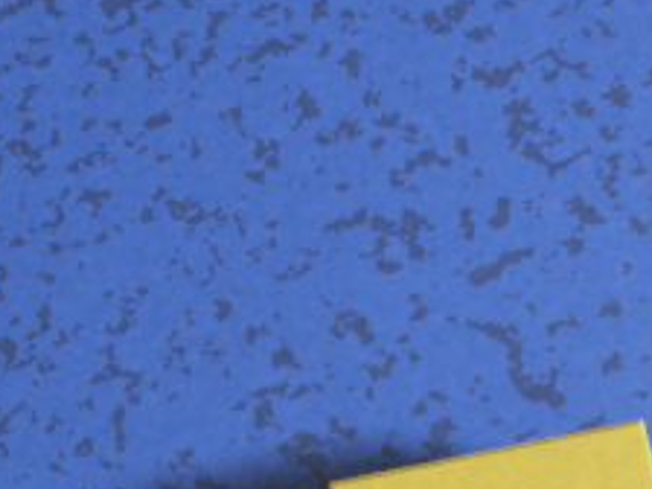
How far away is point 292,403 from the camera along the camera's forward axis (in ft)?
0.654

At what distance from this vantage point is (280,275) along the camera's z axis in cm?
20.8

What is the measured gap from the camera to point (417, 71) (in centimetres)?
21.5

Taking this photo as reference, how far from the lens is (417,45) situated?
21.7 centimetres

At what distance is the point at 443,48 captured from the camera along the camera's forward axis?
216 mm

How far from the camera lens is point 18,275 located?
22.0cm
